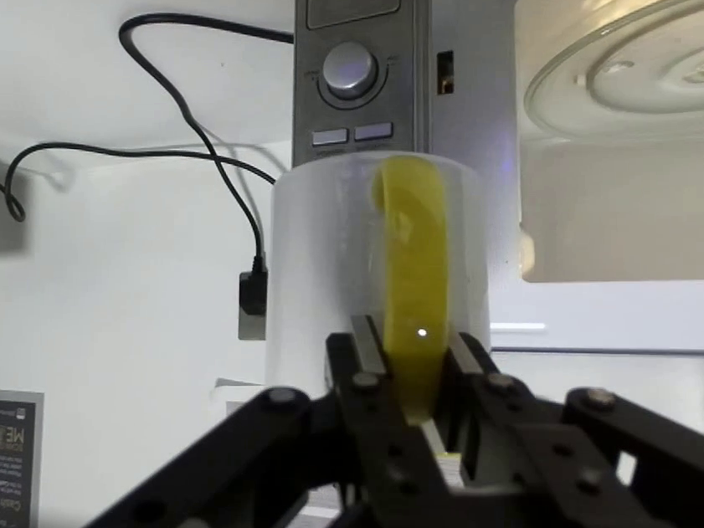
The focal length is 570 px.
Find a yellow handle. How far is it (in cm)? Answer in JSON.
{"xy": [408, 187], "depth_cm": 15.4}
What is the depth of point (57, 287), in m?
0.861
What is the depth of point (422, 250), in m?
0.149
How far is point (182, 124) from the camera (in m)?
0.669
